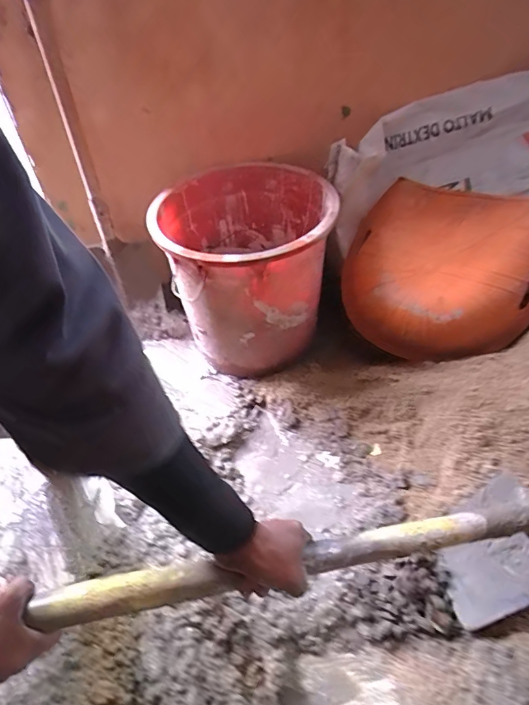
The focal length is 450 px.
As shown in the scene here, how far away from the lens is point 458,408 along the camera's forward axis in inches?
34.22

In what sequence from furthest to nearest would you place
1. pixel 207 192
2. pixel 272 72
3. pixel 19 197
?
pixel 207 192, pixel 272 72, pixel 19 197

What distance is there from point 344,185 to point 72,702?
110.5cm

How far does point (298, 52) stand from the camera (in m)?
1.027

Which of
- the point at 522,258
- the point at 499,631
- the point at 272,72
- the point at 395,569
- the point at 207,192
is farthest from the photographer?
the point at 207,192

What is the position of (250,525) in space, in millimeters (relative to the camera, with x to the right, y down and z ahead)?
(-15, 175, 439)

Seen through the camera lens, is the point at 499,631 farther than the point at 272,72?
No

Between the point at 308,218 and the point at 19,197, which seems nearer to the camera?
the point at 19,197

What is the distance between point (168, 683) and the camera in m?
0.621

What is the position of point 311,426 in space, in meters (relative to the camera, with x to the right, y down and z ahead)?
(0.110, 0.176, 1.041)

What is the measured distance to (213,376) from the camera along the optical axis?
1.193m

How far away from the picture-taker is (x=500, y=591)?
0.676 m

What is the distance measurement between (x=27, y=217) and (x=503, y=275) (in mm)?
922

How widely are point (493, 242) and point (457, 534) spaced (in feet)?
2.029

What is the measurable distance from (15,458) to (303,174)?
3.114 ft

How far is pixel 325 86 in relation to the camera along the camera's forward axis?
41.36 inches

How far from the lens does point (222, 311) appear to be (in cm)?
100.4

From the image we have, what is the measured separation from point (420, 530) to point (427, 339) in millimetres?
598

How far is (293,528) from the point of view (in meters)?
0.496

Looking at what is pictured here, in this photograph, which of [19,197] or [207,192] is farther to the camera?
[207,192]

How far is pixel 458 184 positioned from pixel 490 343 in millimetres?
365

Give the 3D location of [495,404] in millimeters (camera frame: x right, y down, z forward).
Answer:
(422, 99, 838)

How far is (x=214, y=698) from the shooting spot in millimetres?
635
